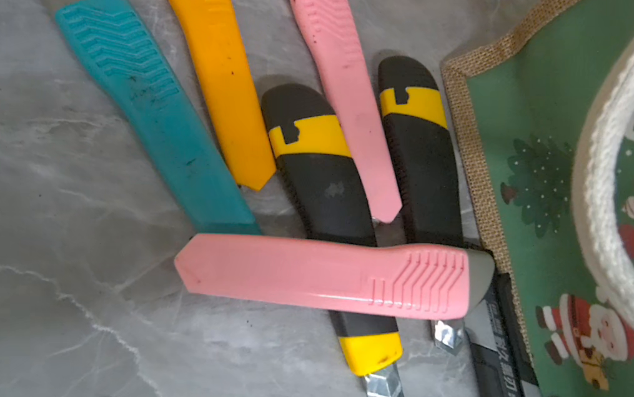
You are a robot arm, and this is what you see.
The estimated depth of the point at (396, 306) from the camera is 8.0 inches.
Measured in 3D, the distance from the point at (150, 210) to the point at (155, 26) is 3.6 inches.
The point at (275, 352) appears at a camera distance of 8.1 inches.
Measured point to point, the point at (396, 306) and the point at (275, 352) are 2.4 inches apart.
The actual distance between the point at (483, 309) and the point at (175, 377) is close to 6.8 inches.
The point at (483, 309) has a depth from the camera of 9.8 inches.
